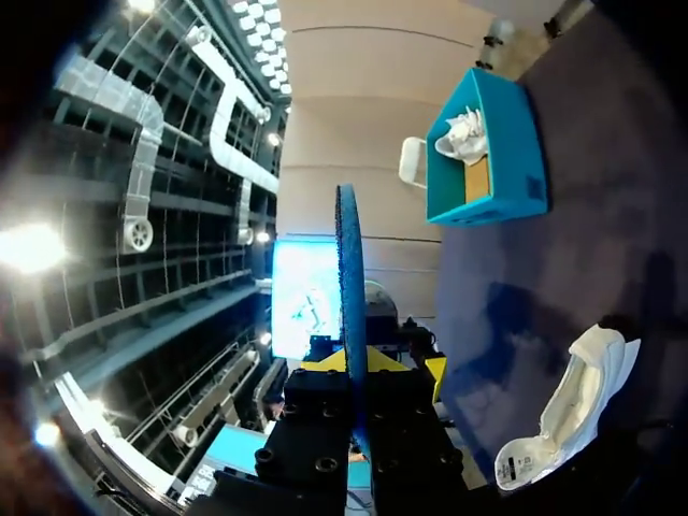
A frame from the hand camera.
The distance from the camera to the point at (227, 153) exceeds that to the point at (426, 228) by 5.2 ft.
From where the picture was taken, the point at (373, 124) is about 6.1 ft away.
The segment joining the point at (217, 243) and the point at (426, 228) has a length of 16.0 ft.
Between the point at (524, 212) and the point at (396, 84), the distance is 6.9 ft.
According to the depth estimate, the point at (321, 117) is 6.1 ft from the camera.
